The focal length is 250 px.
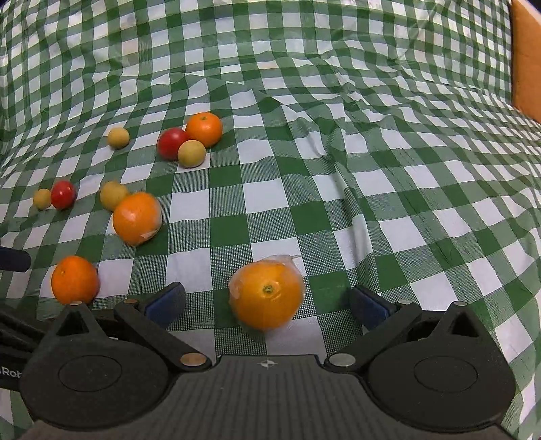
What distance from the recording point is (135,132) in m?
0.269

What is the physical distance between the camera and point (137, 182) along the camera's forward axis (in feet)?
0.701

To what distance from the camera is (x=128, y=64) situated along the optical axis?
0.342 metres

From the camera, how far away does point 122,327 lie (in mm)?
74

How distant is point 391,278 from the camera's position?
0.150 m

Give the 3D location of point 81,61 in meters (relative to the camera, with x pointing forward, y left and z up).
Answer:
(0.307, 0.364, 0.321)

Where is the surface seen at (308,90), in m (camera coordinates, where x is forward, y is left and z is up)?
(0.324, -0.057, 0.195)

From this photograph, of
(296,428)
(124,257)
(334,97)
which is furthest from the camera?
(334,97)

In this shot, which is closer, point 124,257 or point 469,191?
point 124,257

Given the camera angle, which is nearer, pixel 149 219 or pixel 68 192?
pixel 149 219

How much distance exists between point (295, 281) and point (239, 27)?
457 millimetres

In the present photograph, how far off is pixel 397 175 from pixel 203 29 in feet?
1.343

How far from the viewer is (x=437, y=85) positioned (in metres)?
0.373

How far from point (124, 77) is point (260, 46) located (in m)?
0.249

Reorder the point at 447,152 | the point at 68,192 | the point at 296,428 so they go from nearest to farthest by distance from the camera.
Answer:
the point at 296,428 < the point at 68,192 < the point at 447,152

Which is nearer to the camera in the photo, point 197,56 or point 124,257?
point 124,257

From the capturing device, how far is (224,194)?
20.1cm

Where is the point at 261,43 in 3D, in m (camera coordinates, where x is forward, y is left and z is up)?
(0.371, 0.014, 0.330)

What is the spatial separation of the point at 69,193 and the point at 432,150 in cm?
39.9

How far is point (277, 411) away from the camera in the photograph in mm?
41

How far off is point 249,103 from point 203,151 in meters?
0.118

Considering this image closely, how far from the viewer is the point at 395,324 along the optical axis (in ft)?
0.234

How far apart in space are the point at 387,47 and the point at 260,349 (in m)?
0.555
